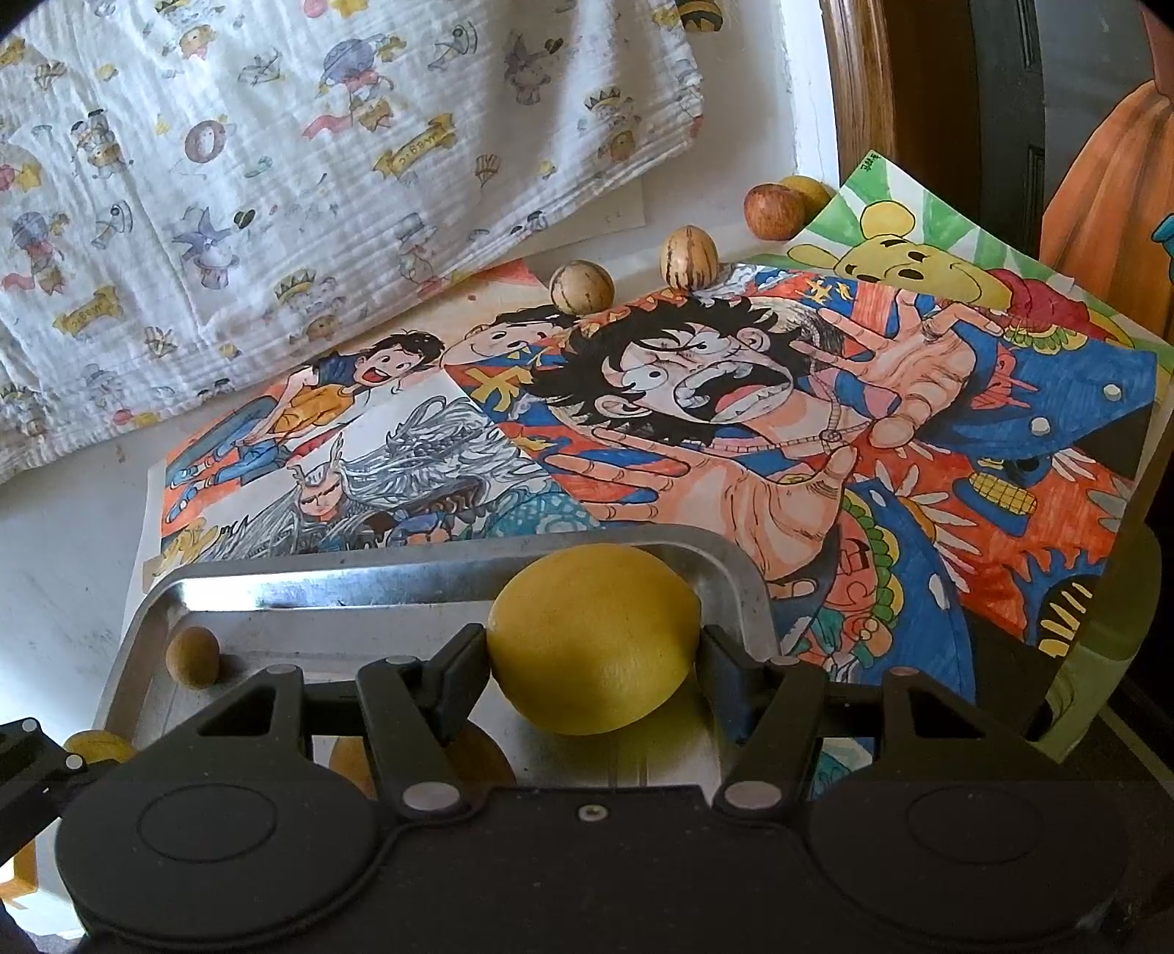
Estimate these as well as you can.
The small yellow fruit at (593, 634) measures 0.05 m across.
